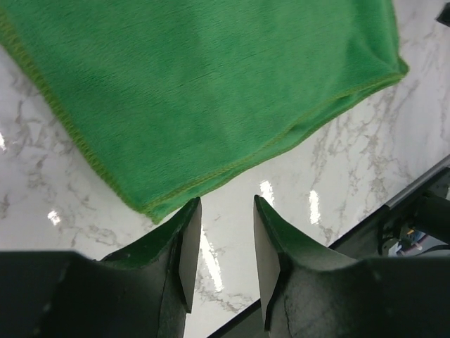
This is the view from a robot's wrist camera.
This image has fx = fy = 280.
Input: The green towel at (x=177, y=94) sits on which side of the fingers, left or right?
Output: I'm going with left.
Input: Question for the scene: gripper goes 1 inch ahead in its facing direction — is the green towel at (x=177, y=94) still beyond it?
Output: yes
